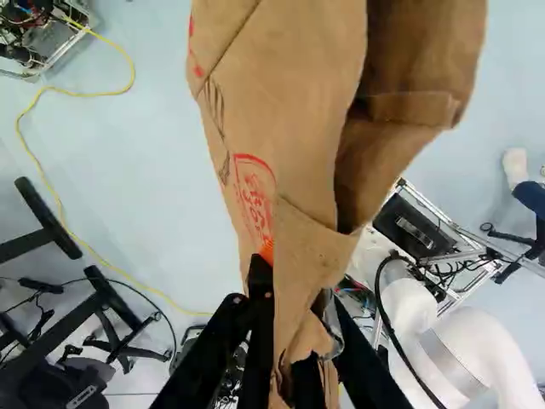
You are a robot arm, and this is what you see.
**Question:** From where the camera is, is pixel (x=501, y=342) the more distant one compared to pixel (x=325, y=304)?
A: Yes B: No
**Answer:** A

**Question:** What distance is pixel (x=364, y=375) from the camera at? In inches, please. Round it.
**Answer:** 3 inches.

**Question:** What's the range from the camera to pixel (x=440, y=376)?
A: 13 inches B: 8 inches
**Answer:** A

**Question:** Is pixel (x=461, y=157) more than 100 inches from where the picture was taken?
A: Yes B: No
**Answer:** B

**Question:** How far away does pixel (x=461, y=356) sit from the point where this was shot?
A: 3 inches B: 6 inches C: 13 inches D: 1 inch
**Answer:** C

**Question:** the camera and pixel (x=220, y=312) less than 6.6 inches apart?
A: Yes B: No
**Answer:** A

